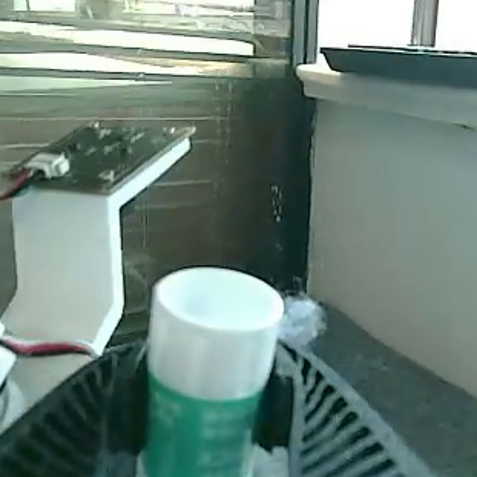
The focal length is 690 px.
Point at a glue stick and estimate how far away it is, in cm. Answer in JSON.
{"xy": [197, 462], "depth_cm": 11.0}
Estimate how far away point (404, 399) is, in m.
0.613
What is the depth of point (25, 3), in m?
0.626
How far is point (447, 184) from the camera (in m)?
0.611
